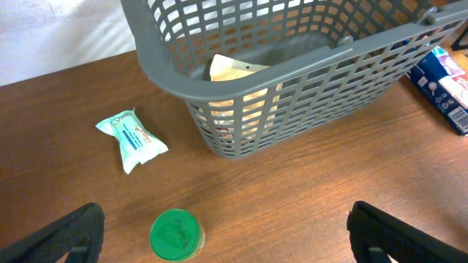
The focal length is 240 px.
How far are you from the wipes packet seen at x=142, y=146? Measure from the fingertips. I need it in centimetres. about 38.5 cm
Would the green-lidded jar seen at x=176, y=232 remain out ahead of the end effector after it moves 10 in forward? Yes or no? no
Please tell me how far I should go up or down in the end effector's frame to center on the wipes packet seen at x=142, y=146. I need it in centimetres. 14.6 cm down
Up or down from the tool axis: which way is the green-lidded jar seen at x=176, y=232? down
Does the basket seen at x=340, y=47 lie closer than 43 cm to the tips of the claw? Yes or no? yes
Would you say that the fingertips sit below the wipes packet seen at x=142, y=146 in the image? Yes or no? yes
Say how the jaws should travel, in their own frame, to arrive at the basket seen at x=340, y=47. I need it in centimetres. 9.2 cm right, 4.8 cm up, 14.5 cm forward
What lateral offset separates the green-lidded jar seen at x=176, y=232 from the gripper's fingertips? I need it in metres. 0.077 m left
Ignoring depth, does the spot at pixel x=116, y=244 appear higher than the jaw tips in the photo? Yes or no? no
